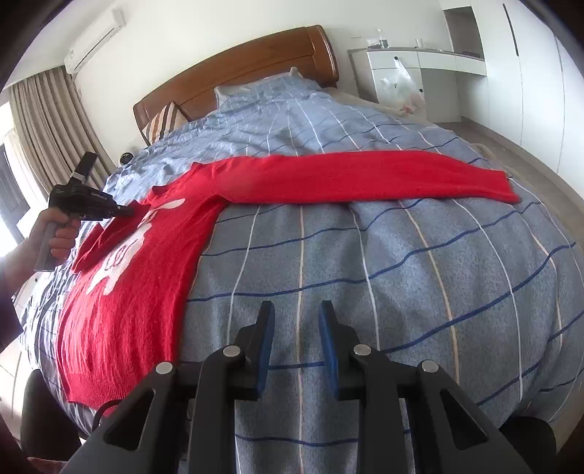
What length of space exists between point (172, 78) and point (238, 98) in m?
0.776

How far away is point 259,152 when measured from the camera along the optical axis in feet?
1.242

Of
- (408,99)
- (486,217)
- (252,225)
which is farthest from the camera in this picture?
(408,99)

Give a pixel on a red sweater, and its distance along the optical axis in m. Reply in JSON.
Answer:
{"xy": [153, 255], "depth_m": 0.226}

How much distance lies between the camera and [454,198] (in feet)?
0.509

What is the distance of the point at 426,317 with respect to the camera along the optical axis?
10.6cm

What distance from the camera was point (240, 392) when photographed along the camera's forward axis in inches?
2.55

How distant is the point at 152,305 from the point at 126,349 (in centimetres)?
5.2

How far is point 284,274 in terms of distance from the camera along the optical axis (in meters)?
0.166

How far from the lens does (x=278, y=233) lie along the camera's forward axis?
202 mm

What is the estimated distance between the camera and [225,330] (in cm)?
14.3

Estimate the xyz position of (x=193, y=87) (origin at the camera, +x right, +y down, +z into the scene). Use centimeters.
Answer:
(-82.0, -133.3, 133.5)

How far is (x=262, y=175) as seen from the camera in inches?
10.73

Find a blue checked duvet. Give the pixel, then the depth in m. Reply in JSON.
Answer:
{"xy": [402, 263], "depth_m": 0.135}

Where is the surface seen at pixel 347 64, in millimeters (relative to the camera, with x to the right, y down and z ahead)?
(442, -1569, 1368)

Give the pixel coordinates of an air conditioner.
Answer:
[95, 37]

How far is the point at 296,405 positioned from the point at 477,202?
0.205 metres

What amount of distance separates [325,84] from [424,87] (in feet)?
3.301

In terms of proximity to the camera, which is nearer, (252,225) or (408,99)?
(252,225)

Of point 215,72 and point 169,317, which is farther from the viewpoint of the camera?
point 215,72
